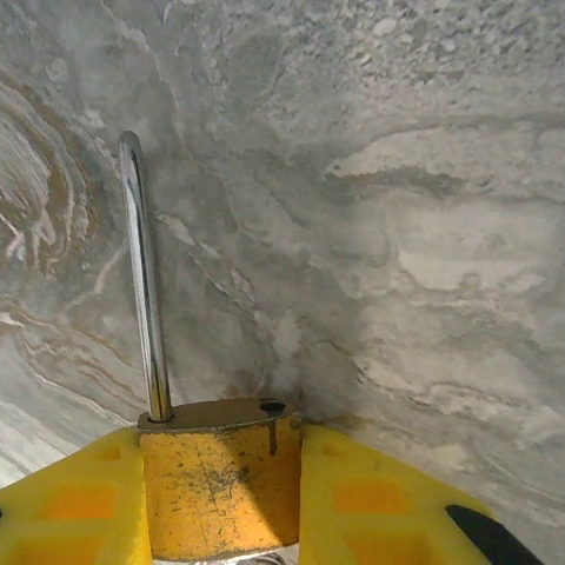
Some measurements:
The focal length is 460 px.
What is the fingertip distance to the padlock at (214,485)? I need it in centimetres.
1.3 cm

